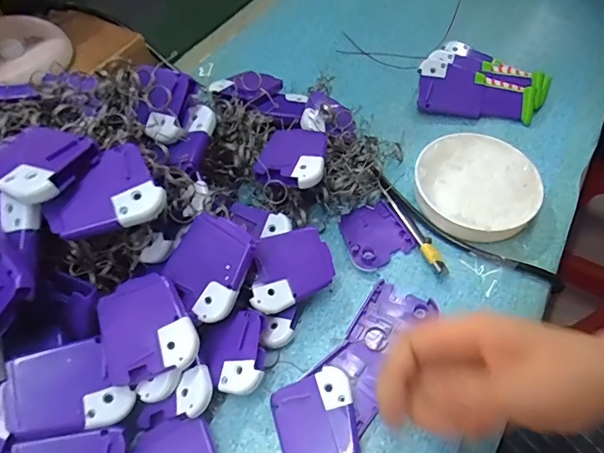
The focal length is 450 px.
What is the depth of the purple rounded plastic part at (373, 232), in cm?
37.3
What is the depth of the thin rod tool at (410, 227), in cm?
37.3
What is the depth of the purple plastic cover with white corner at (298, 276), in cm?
32.0
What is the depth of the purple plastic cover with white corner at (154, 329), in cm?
27.8
